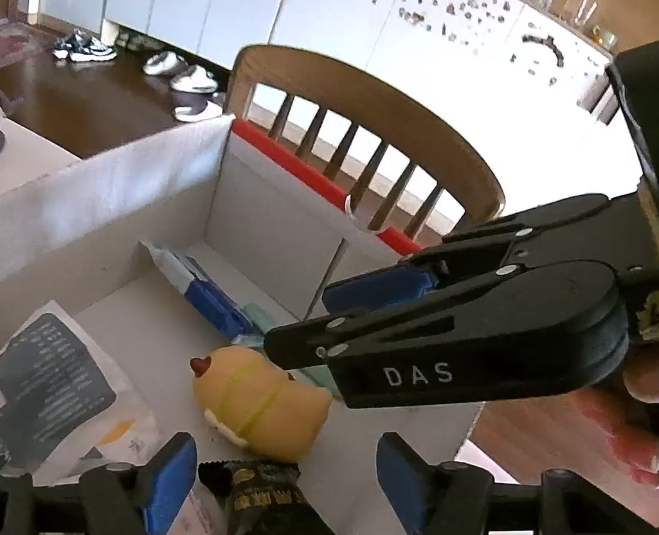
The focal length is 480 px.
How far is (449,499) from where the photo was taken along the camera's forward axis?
0.082m

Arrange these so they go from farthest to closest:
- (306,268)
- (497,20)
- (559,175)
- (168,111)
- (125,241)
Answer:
1. (168,111)
2. (559,175)
3. (497,20)
4. (306,268)
5. (125,241)

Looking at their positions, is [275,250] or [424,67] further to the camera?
[424,67]

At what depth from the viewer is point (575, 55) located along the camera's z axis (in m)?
1.379

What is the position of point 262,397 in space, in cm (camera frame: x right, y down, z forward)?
(-3.3, 6.5, 23.3)

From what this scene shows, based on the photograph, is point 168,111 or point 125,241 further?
point 168,111

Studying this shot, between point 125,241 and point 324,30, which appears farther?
point 324,30

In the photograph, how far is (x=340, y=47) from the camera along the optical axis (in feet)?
5.716

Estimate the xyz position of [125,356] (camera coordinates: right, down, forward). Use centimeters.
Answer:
(-12.2, 5.1, 26.7)

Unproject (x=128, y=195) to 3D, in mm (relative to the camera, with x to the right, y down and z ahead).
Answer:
(-112, -43, 255)

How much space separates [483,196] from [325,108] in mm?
268

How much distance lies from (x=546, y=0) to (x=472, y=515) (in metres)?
1.927

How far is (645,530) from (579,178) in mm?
1789

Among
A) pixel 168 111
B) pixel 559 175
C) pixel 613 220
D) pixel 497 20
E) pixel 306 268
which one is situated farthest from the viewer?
pixel 168 111

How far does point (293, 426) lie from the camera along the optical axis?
0.229 meters

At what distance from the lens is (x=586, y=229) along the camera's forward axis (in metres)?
0.157

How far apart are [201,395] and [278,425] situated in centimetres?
4.7

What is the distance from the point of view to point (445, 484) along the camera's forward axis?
0.304ft

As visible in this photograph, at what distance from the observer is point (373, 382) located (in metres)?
0.132

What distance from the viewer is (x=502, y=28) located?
4.755ft

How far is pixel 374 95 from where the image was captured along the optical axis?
677mm

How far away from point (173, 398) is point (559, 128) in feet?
5.469

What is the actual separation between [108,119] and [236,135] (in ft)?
5.917
